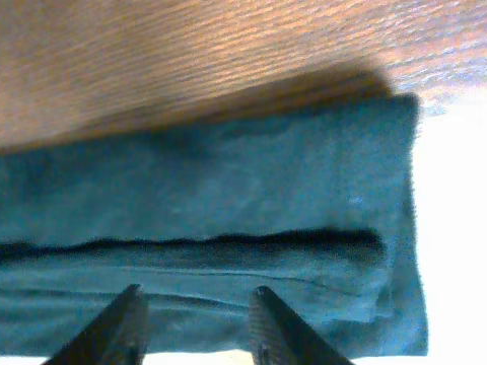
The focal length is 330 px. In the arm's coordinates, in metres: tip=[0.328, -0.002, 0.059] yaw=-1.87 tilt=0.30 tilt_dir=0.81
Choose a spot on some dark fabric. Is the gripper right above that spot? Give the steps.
Dark fabric: at (201, 211)
Spot straight below the gripper: (236, 213)
Error right in the image ≈ -0.017 m
Error up in the image ≈ -0.001 m
Image right, in the arm's axes = (cos(yaw), sin(yaw)) = (cos(-1.87), sin(-1.87)) = (-0.295, -0.956)
Image up, in the arm's axes = (-sin(yaw), cos(yaw)) = (0.956, -0.295)
Move = error right * image right + error up * image up = -0.017 * (-0.295, -0.956) + (-0.001) * (0.956, -0.295) = (0.004, 0.017) m
New position = tip + move = (0.328, -0.002) + (0.004, 0.017) = (0.332, 0.015) m
Length of the move = sqrt(0.004^2 + 0.017^2) = 0.017 m
Lined up (within 0.02 m)? 0.017 < 0.02, so yes
